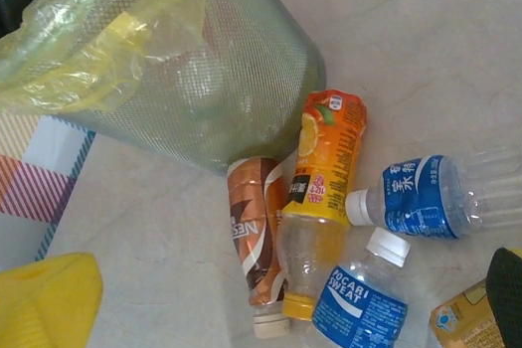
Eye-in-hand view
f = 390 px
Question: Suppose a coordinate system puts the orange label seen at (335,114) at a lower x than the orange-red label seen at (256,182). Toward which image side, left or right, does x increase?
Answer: left

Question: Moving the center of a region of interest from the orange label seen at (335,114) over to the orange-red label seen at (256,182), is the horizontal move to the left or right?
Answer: left

